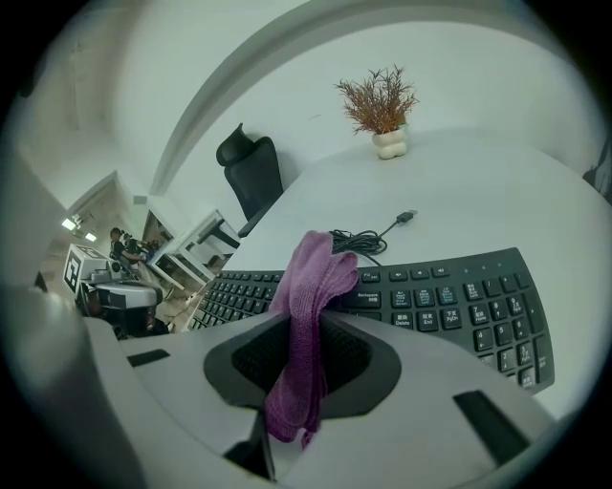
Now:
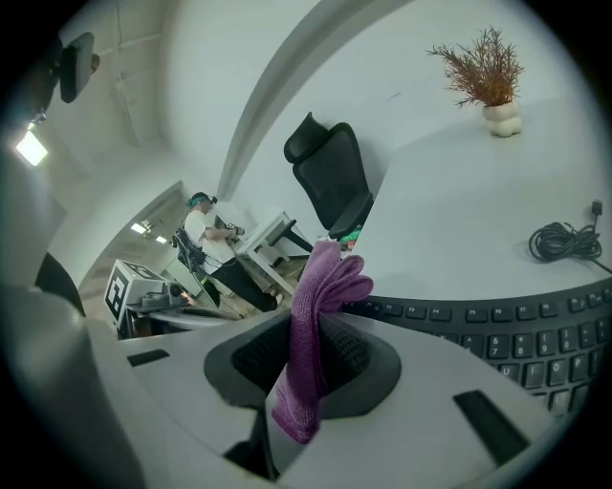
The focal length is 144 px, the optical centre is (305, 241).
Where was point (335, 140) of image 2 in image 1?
[259, 151]
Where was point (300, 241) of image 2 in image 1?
[228, 239]
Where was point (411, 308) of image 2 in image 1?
[239, 272]
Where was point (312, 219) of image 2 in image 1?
[240, 218]
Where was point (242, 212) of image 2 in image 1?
[174, 208]
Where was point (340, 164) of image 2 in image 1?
[263, 172]
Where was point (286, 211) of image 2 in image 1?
[219, 209]
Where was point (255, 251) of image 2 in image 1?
[187, 249]
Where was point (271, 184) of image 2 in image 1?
[204, 183]
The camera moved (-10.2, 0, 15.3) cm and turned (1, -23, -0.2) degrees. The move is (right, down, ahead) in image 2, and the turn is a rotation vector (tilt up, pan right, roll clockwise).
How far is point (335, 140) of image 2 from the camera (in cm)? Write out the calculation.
Match in image 1: (259, 151)
Lens distortion: too large to triangulate
Depth ≈ 63.3 cm
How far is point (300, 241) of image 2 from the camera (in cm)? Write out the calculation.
Match in image 1: (228, 239)
Lens distortion: small
Without the rotation = (228, 239) rotated by (-1, 23, 0.2) degrees = (292, 241)
Parallax in x = 292 - 300 = -8 px, too small to triangulate
Depth ≈ 96.9 cm
